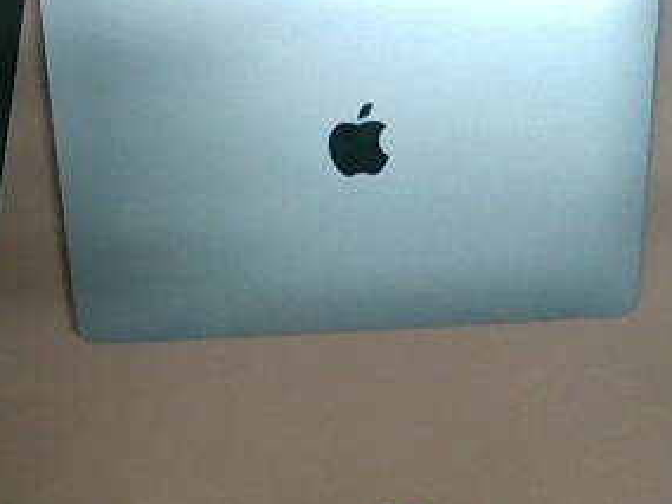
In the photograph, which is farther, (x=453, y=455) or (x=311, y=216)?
(x=453, y=455)

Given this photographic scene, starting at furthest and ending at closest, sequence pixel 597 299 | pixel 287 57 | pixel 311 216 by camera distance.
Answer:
pixel 597 299 > pixel 311 216 > pixel 287 57

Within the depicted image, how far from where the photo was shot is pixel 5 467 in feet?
1.678

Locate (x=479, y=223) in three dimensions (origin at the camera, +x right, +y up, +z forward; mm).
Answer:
(74, 15, 488)

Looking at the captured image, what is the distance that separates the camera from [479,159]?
47.7 centimetres

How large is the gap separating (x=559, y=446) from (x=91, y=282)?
0.281 m

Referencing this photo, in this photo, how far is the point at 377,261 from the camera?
48.9 cm

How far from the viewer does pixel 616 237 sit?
500 millimetres

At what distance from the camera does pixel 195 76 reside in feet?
1.464

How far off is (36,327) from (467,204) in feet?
0.783

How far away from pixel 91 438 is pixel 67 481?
31 mm

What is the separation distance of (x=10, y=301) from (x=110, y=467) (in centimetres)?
11.3

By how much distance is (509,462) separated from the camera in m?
0.544

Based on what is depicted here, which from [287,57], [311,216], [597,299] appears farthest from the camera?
[597,299]

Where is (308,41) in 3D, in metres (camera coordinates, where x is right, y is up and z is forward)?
(-0.014, 0.104, 0.447)

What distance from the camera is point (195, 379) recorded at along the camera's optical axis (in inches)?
19.90

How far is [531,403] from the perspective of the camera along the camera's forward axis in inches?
20.95

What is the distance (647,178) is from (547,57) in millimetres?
87

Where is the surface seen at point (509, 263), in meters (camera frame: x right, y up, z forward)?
(0.091, -0.006, 0.498)

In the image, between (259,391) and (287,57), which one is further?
(259,391)

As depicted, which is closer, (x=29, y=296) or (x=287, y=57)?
(x=287, y=57)

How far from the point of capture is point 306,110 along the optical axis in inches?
18.03

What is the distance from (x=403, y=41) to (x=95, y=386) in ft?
0.814
